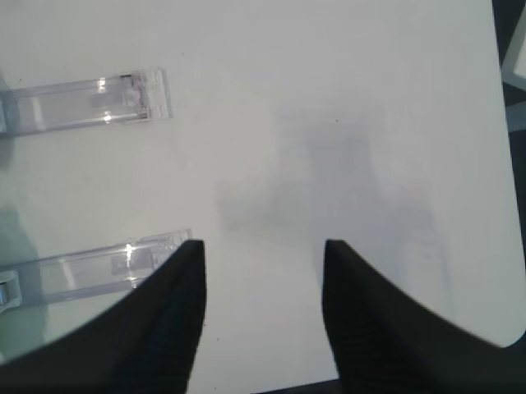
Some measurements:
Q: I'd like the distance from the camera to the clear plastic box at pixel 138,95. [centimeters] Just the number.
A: 30.6
